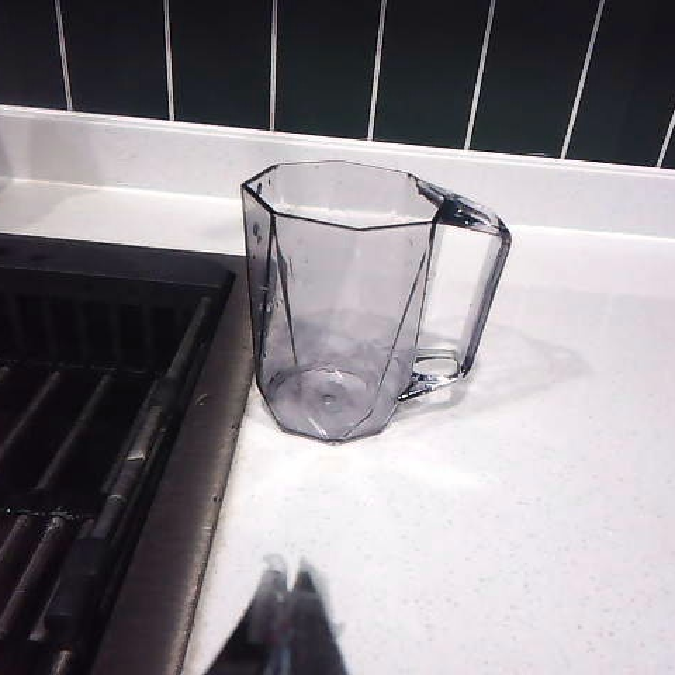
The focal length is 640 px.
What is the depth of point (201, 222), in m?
0.48
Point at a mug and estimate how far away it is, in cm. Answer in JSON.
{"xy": [350, 303], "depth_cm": 23.4}
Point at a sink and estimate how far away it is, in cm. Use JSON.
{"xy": [180, 464], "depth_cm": 24.7}
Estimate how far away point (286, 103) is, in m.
0.49
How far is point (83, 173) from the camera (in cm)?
50.6
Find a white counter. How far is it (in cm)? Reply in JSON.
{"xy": [595, 464], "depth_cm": 27.9}
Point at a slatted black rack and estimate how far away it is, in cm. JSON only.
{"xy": [18, 438], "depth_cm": 35.8}
